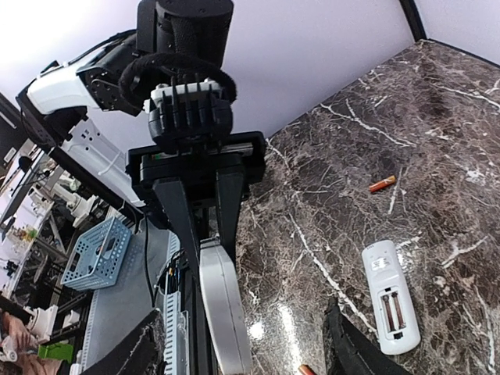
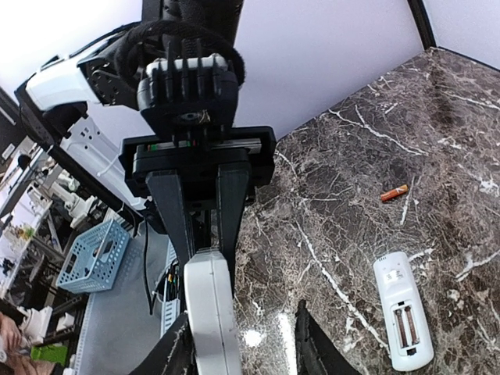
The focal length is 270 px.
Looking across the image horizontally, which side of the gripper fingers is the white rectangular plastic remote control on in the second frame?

Right.

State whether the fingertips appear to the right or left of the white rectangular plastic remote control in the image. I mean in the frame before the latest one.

Left.

